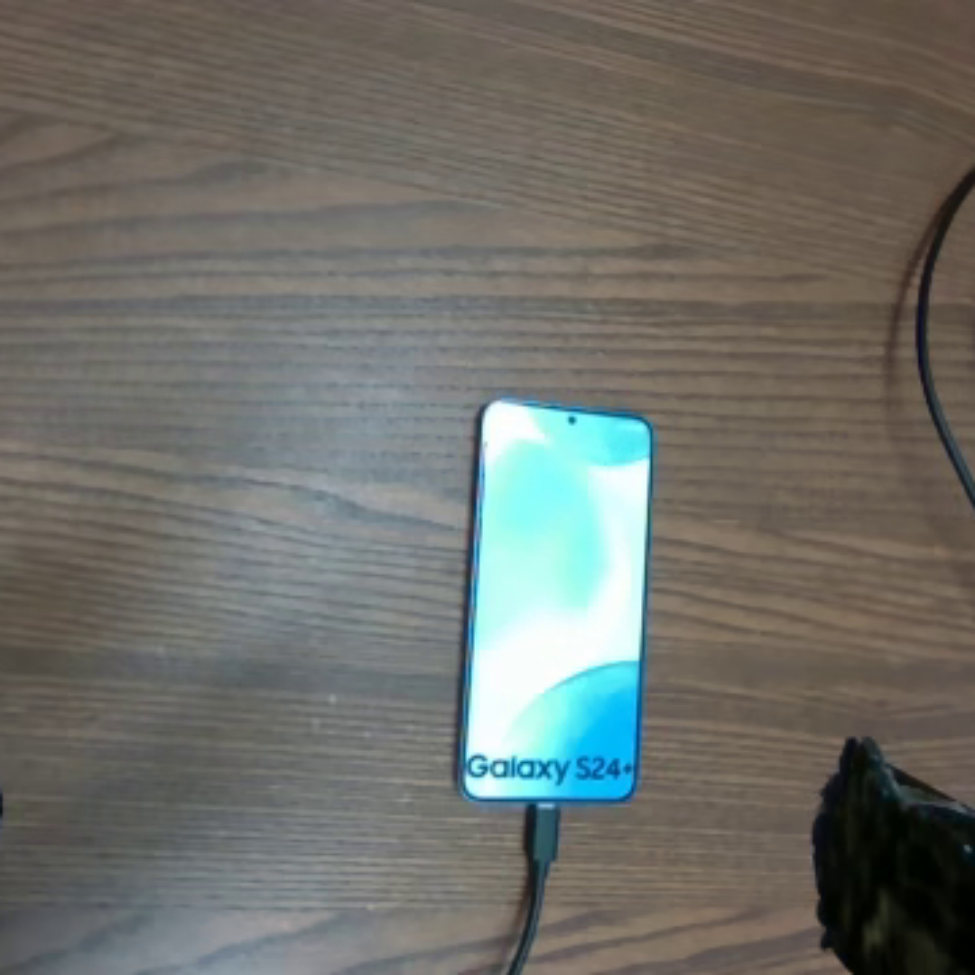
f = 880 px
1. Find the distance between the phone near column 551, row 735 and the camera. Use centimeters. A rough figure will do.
35 cm, roughly.
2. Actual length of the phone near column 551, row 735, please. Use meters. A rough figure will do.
Somewhere around 0.16 m.
